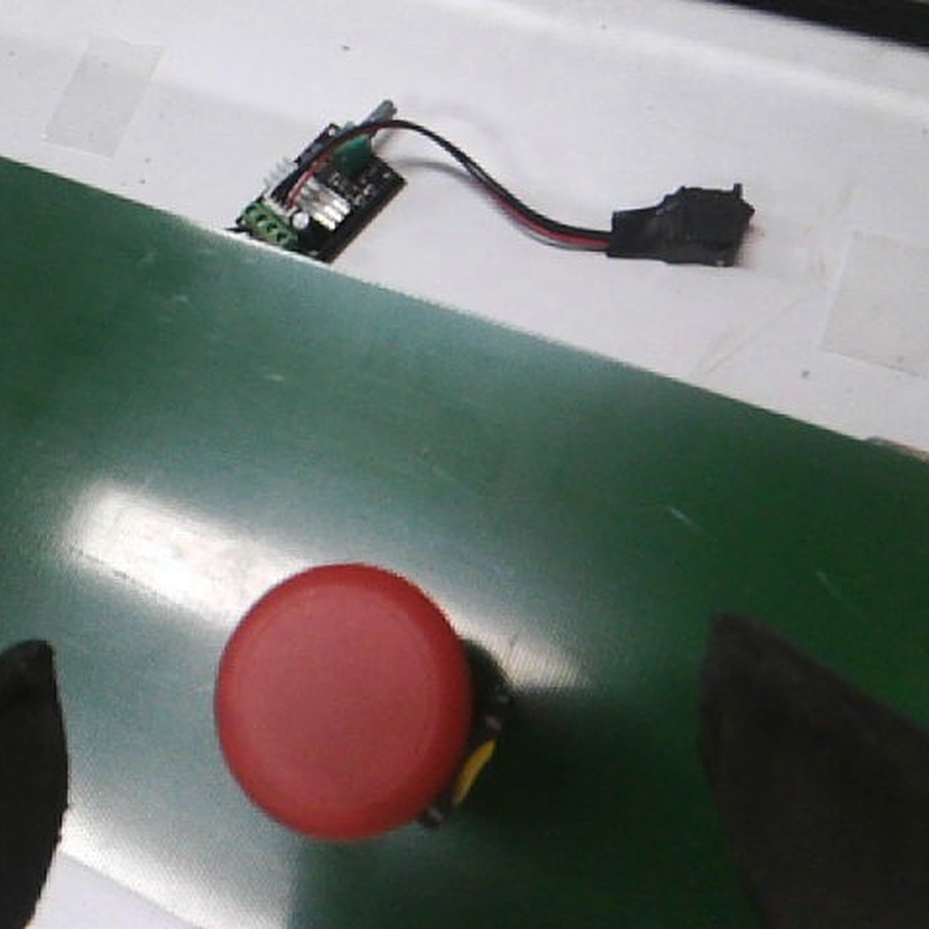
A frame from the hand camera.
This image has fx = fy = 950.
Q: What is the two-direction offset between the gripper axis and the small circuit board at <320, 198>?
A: 2.1 cm left; 3.6 cm up
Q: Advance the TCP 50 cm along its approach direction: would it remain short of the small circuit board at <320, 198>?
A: no
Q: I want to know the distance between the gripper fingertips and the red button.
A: roughly 1.4 cm
